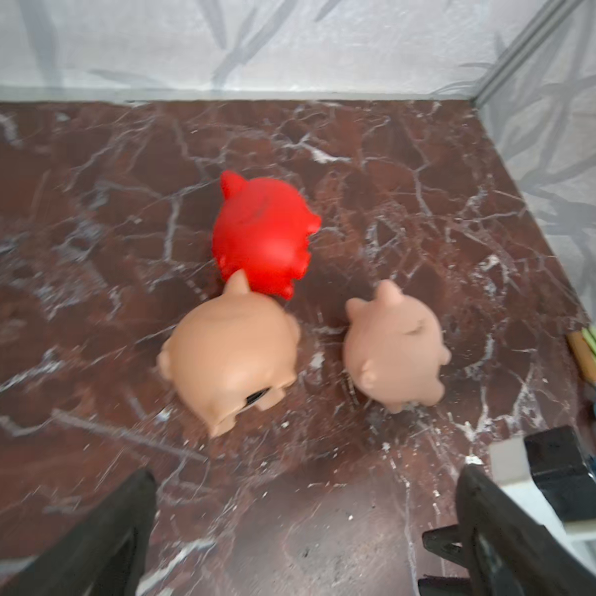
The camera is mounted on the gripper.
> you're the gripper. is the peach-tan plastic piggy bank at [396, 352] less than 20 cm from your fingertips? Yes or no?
no
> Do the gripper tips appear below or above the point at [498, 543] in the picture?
above
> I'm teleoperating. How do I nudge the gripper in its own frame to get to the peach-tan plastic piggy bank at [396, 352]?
right by 9.4 cm / down by 11.0 cm / forward by 21.3 cm
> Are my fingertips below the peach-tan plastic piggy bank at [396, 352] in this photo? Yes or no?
yes
